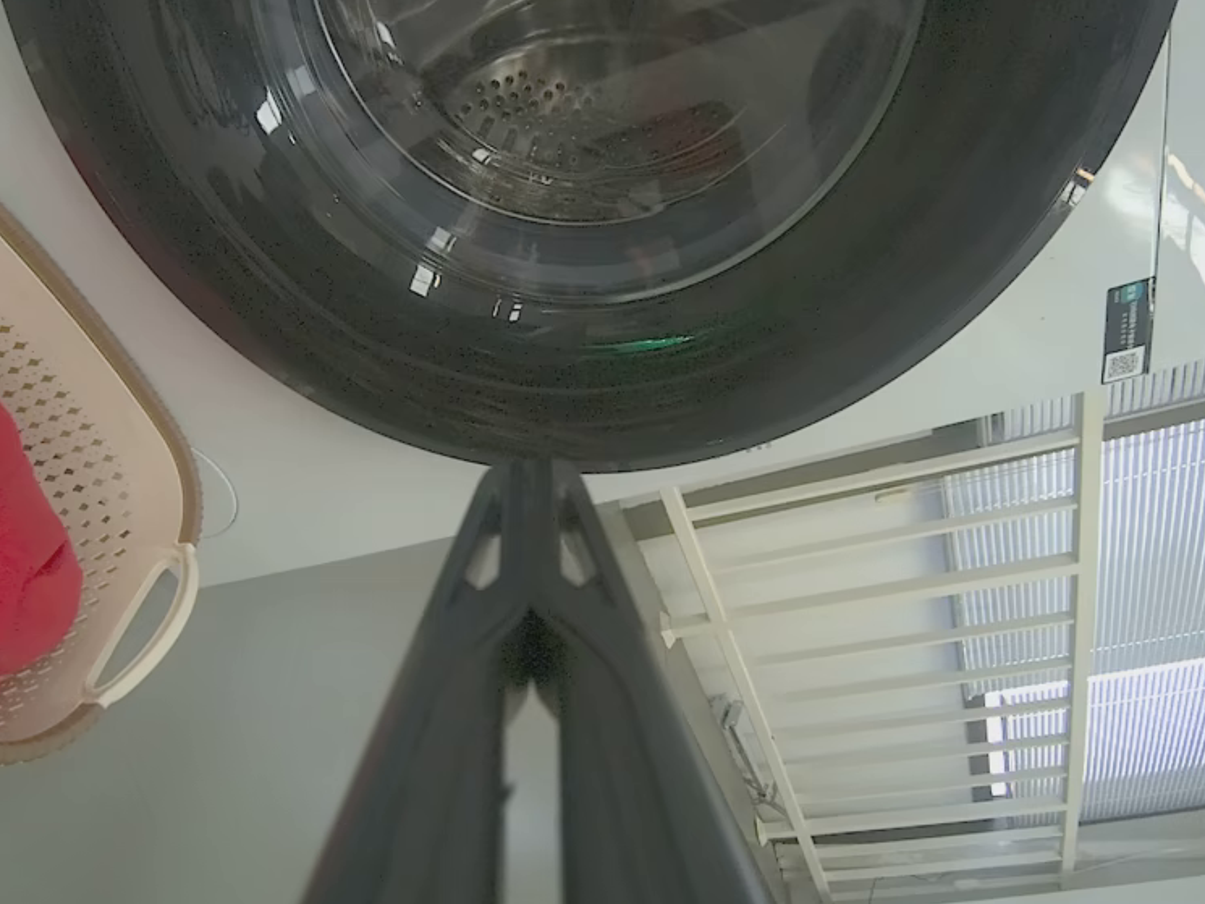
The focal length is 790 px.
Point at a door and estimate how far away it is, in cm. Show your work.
Position in the image: (139, 194)
Edges: (55, 130), (1118, 130)
Size in the image = 1118 - 55 = 1063 px
Actual size ≈ 47.6 cm
Depth = focal length × actual size / size in the image = 790 × 47.6 / 1063 = 35.4 cm
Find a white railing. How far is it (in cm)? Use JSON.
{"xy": [1087, 629], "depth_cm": 191.8}
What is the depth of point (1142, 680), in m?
2.117
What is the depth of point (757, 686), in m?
2.263
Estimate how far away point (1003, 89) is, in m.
0.330
